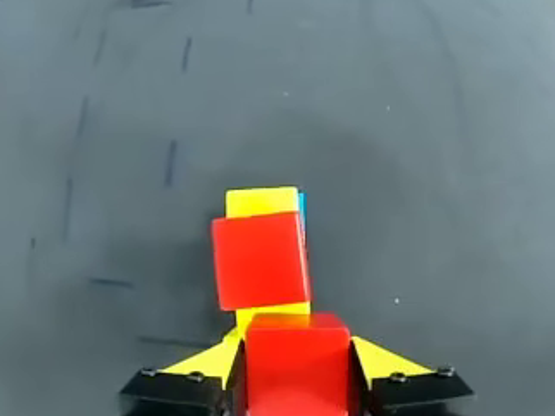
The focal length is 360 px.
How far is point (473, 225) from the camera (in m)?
0.240
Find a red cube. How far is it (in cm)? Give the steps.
Position in the image: (262, 270)
Endpoints: (256, 216), (265, 306)
Size in pixels = sqrt((265 - 256)^2 + (306 - 216)^2) = 90 px
Physical size: about 2.9 cm
Distance = focal length * physical size / size in pixels = 360 * 2.9 / 90 = 11.6 cm
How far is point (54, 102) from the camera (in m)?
0.249
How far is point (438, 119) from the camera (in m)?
0.254
